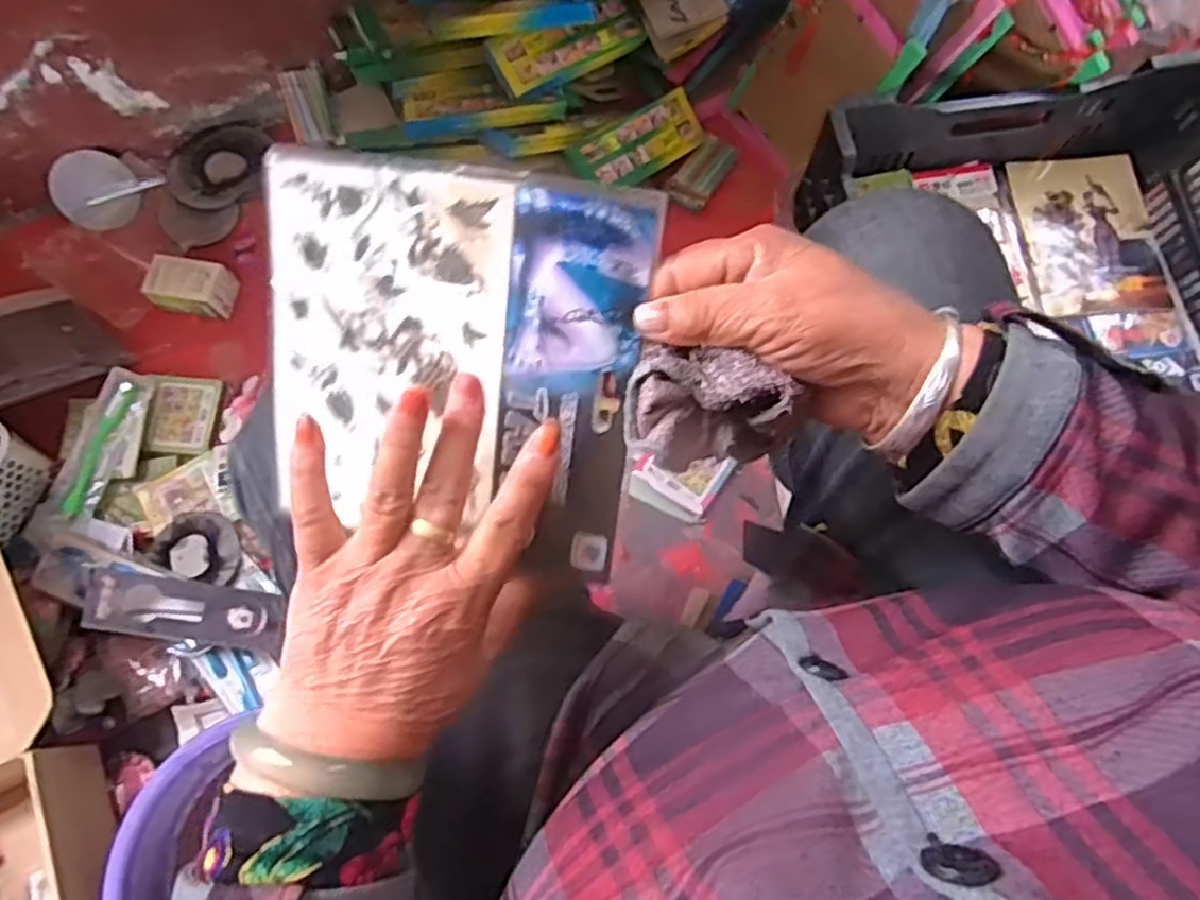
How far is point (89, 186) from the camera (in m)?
0.929
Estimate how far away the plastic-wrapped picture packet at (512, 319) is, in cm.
33.5
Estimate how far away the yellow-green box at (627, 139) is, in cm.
92.0
